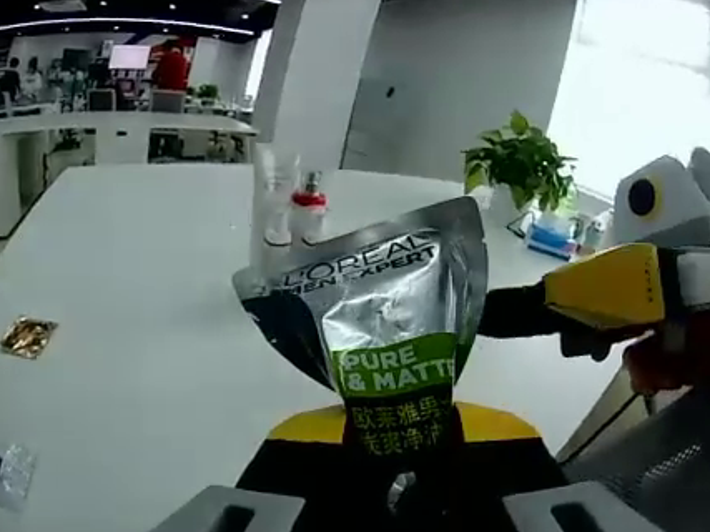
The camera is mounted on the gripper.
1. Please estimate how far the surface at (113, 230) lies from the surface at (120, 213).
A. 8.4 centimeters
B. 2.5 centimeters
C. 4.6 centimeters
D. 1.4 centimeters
A
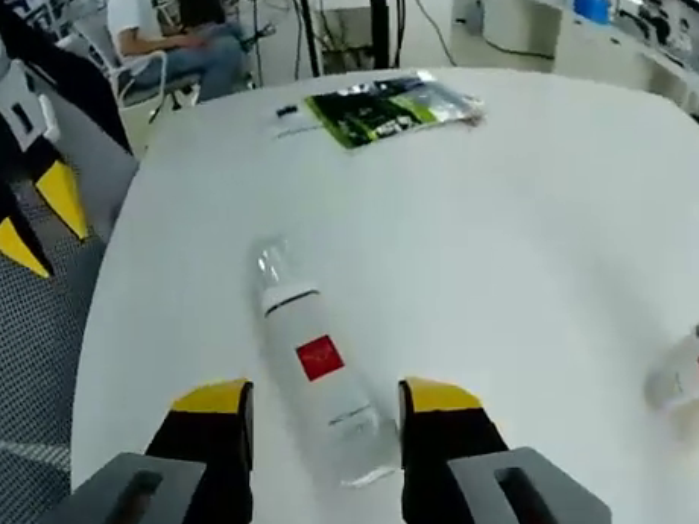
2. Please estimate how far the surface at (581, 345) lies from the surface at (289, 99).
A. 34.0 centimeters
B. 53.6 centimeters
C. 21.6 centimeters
A
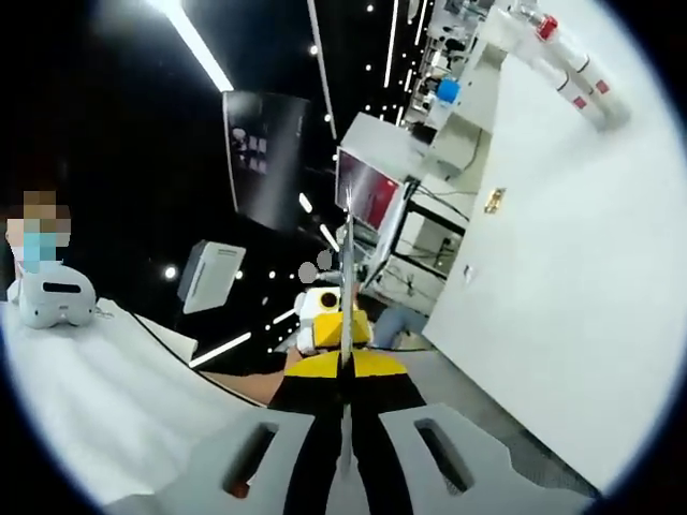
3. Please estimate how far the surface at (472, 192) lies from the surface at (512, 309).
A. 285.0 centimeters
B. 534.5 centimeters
A
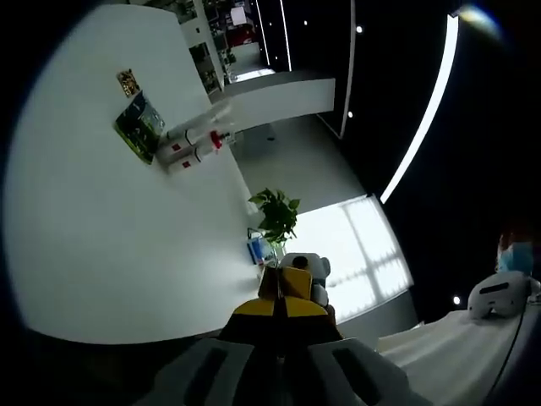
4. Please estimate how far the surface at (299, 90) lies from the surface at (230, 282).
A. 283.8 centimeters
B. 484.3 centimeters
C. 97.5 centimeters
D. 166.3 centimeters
A
